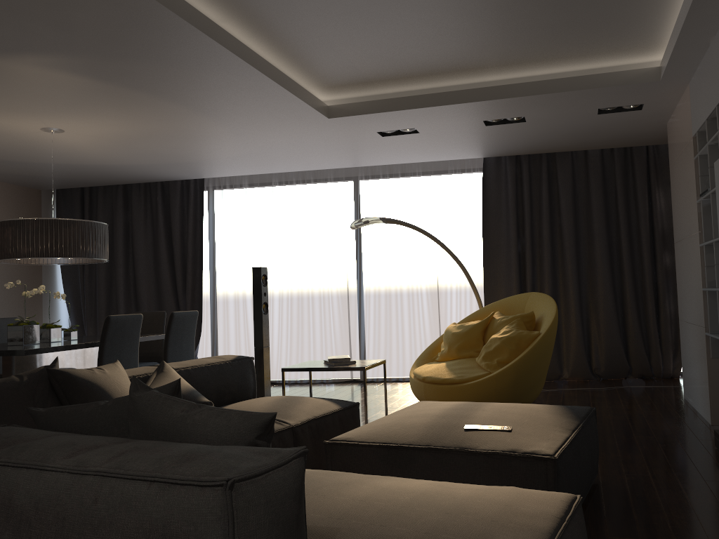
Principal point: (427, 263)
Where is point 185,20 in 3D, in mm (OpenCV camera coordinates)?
(-1263, -1270, 3232)

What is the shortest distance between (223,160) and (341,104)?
197 centimetres

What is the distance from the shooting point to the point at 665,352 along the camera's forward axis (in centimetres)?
662

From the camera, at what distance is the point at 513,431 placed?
265 centimetres

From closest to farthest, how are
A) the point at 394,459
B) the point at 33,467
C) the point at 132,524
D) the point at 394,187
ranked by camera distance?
1. the point at 132,524
2. the point at 33,467
3. the point at 394,459
4. the point at 394,187

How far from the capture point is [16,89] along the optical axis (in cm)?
413

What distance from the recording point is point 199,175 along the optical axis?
715cm

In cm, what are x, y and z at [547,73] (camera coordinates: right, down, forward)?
(93, -147, 477)

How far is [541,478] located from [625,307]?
15.3 ft

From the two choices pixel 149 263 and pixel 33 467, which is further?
pixel 149 263

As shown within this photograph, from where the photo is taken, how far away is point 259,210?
767 centimetres

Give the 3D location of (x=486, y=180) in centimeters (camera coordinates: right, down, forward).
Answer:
(67, -94, 694)

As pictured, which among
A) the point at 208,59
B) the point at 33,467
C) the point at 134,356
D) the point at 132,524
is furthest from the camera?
the point at 134,356

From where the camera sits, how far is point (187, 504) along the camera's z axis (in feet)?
4.00

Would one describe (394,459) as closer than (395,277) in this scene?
Yes

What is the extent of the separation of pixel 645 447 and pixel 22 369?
4488 mm

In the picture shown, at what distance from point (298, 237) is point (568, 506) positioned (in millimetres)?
6229

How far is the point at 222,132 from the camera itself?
5.37 m

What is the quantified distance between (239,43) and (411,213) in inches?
151

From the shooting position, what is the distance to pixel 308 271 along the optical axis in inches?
298

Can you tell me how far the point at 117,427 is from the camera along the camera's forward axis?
70.5 inches

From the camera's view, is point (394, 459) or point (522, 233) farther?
point (522, 233)

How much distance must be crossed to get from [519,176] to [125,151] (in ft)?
13.3
